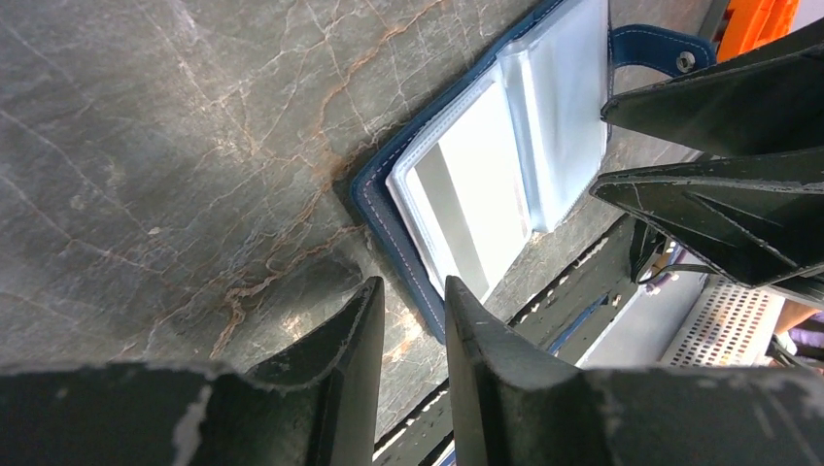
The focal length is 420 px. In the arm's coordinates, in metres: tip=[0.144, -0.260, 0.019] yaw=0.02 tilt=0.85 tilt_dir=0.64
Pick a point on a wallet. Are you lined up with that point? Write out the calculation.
Wallet: at (476, 180)
Where the gripper would land, going straight down: (403, 281)
Error right in the image ≈ 0.031 m
Error up in the image ≈ 0.032 m
Image right, in the arm's axes = (cos(yaw), sin(yaw)) = (cos(0.02), sin(0.02)) = (1.000, 0.020)
Image up, in the arm's axes = (-sin(yaw), cos(yaw)) = (-0.020, 1.000)
Move = error right × image right + error up × image up = 0.031 × (1.000, 0.020) + 0.032 × (-0.020, 1.000) = (0.030, 0.033) m
Target = tip + move = (0.144, -0.260) + (0.030, 0.033) = (0.174, -0.227) m
Distance to move = √(0.030² + 0.033²) = 0.045 m
Lined up (within 0.02 m)? 0.045 ≥ 0.02, so no
